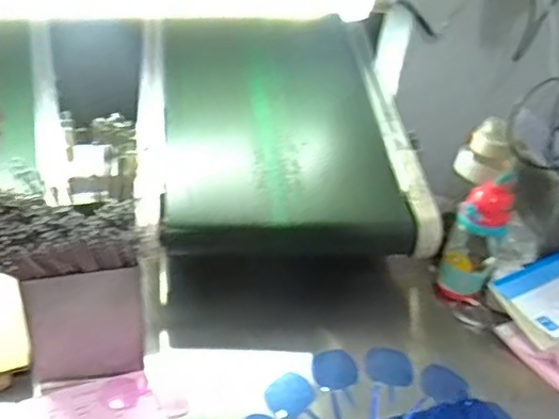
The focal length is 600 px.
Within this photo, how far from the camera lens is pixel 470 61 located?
1.178 meters

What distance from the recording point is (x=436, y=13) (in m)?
1.141

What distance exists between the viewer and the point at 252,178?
1027 mm

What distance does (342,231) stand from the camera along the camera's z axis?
3.267 feet

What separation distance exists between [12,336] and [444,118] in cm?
87.8

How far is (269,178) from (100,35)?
550 millimetres

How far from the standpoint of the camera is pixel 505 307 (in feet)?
3.161

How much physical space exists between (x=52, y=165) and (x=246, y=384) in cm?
53.3

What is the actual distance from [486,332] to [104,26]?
95.2 cm

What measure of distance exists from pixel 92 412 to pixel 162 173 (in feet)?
1.352

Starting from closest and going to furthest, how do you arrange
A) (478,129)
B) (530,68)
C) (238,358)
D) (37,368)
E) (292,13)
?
(37,368) → (238,358) → (478,129) → (530,68) → (292,13)

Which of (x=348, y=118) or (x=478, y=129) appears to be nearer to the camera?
(x=478, y=129)

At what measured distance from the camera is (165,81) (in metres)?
1.136

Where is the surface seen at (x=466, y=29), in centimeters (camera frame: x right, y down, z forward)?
(32.6, -31.5, 114.9)

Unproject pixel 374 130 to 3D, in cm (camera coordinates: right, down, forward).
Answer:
(16.9, -14.0, 113.7)

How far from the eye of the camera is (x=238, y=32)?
4.005 feet

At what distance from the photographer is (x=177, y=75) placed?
1154mm

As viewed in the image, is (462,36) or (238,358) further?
(462,36)

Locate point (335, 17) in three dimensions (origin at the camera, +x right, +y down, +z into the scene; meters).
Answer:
(0.104, -0.368, 1.228)

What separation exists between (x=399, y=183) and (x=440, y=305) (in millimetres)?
229

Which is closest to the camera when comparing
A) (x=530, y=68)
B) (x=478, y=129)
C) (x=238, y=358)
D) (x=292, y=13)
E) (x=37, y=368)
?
(x=37, y=368)

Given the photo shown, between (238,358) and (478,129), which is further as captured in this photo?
(478,129)

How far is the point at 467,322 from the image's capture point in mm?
1026
